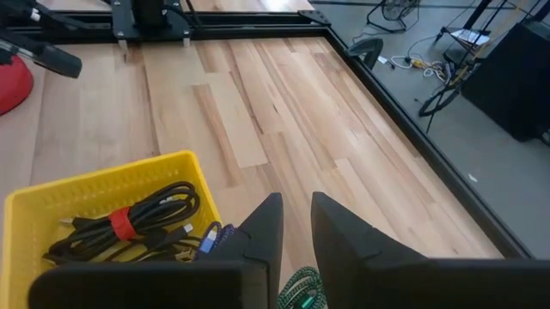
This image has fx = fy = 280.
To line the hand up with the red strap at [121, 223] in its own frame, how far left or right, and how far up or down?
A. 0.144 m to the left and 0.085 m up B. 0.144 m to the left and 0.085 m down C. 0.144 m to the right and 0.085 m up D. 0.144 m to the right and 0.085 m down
B

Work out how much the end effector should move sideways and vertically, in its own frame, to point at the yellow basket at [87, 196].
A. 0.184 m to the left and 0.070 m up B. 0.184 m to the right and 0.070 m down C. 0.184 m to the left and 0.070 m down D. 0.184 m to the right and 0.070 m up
C

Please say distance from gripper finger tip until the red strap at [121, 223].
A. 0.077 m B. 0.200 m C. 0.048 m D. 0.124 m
B

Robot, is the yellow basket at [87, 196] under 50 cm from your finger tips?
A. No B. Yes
B

